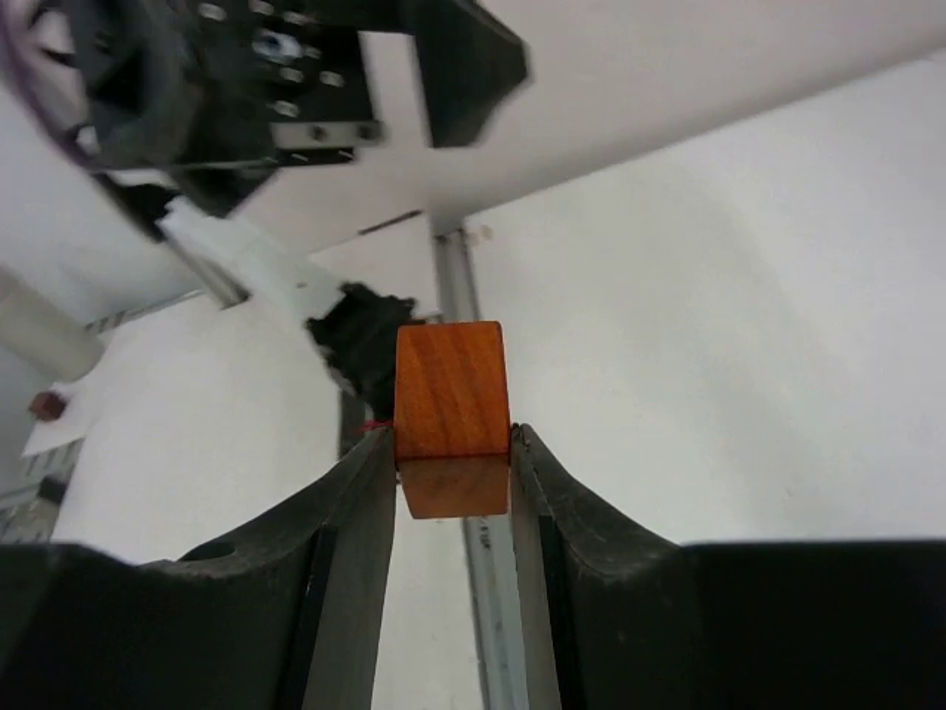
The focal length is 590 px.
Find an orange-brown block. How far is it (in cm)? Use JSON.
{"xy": [451, 398], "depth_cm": 15.1}
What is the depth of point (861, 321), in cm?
49.2
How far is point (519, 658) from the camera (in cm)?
43.2
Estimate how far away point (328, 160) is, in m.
0.247
